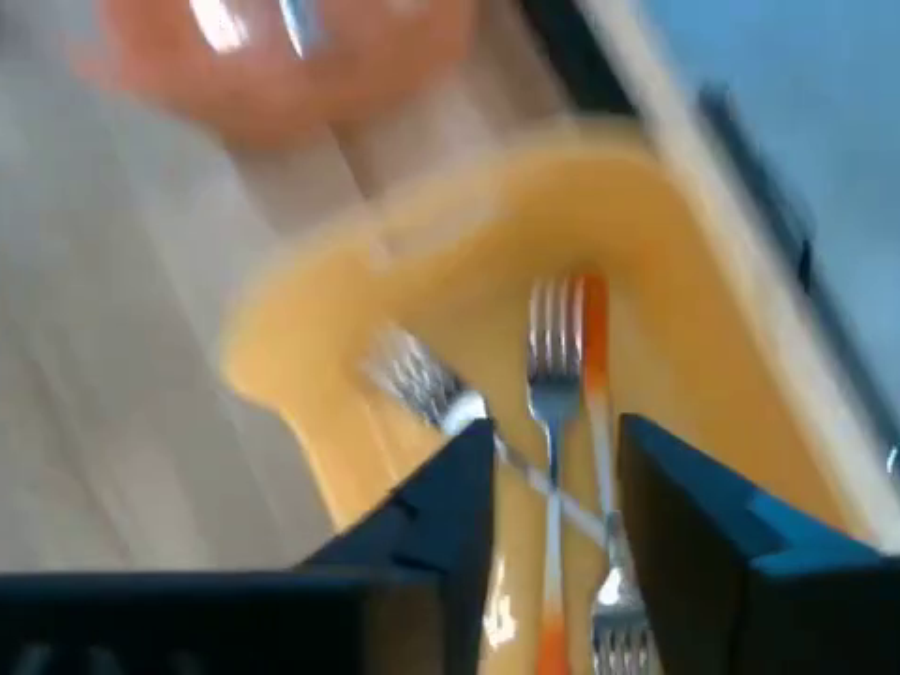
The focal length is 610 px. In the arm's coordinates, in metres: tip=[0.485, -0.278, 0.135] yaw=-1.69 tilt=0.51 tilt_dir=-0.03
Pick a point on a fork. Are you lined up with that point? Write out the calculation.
Fork: at (554, 336)
Going straight down, the gripper lands at: (543, 434)
Error right in the image: about 0.004 m
Error up in the image: about 0.037 m
Image right, in the arm's axes = (cos(yaw), sin(yaw)) = (cos(-1.69), sin(-1.69)) = (-0.119, -0.993)
Image up, in the arm's axes = (-sin(yaw), cos(yaw)) = (0.993, -0.119)
Move = error right * image right + error up * image up = 0.004 * (-0.119, -0.993) + 0.037 * (0.993, -0.119) = (0.036, -0.008) m
Target = tip + move = (0.485, -0.278) + (0.036, -0.008) = (0.521, -0.286) m
Length of the move = sqrt(0.036^2 + (-0.008)^2) = 0.037 m
Lined up (within 0.02 m)? 0.037 >= 0.02, so no
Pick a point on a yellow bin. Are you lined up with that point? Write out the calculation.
Yellow bin: at (434, 263)
Going straight down, the gripper lands at: (543, 434)
Error right in the image: about -0.040 m
Error up in the image: about 0.061 m
Image right, in the arm's axes = (cos(yaw), sin(yaw)) = (cos(-1.69), sin(-1.69)) = (-0.119, -0.993)
Image up, in the arm's axes = (-sin(yaw), cos(yaw)) = (0.993, -0.119)
Move = error right * image right + error up * image up = -0.040 * (-0.119, -0.993) + 0.061 * (0.993, -0.119) = (0.065, 0.032) m
Target = tip + move = (0.485, -0.278) + (0.065, 0.032) = (0.550, -0.246) m
Length of the move = sqrt(0.065^2 + 0.032^2) = 0.072 m
Lined up (within 0.02 m)? 0.072 >= 0.02, so no
